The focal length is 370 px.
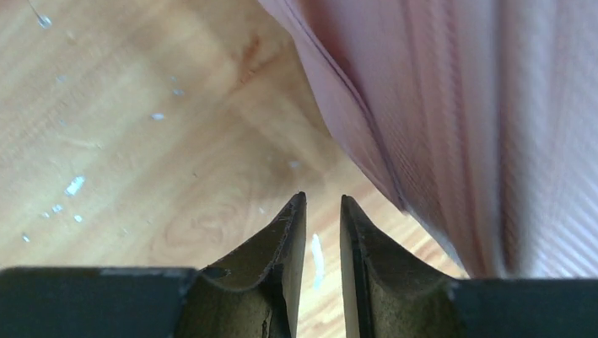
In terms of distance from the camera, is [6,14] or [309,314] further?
[309,314]

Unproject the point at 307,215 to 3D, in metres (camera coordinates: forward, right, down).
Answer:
(0.166, 0.004, 0.021)

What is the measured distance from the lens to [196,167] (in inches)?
5.57

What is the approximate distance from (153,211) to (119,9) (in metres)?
0.07

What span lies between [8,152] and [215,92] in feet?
0.22

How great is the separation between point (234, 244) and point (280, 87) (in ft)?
0.23

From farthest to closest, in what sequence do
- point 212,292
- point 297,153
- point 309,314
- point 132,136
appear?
point 309,314 > point 297,153 > point 132,136 > point 212,292

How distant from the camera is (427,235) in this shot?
0.19m

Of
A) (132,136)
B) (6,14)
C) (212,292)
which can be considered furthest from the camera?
(132,136)

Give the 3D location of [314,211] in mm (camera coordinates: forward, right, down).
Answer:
(165, 7, 19)

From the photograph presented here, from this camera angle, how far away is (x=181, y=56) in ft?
0.40

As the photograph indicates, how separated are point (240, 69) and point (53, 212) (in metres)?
0.08

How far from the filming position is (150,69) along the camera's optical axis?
122 mm

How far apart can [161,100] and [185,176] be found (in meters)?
0.03

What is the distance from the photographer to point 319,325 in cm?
20.1

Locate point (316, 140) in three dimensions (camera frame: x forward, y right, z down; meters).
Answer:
(0.149, 0.007, -0.012)

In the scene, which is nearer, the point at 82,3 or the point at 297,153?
the point at 82,3

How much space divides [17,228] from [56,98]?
0.168 ft

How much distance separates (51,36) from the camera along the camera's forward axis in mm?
111

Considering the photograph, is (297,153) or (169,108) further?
(297,153)

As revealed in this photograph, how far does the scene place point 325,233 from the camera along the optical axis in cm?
17.3

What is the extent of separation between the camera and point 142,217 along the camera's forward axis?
14.5cm

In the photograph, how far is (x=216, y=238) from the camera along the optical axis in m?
0.16
